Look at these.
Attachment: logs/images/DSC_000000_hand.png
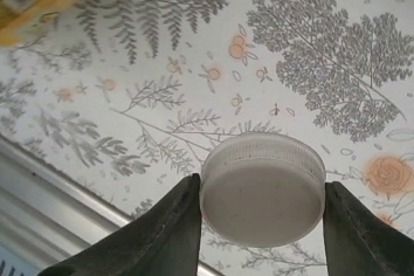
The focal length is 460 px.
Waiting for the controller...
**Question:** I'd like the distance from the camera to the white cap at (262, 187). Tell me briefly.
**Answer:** Looks like 136 mm.

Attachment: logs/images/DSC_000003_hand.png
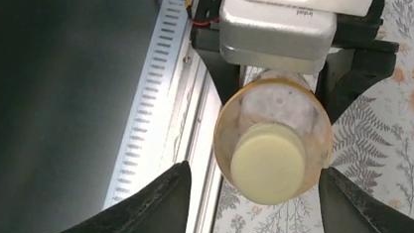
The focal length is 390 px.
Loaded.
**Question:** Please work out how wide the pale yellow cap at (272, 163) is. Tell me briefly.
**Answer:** Around 29 mm across.

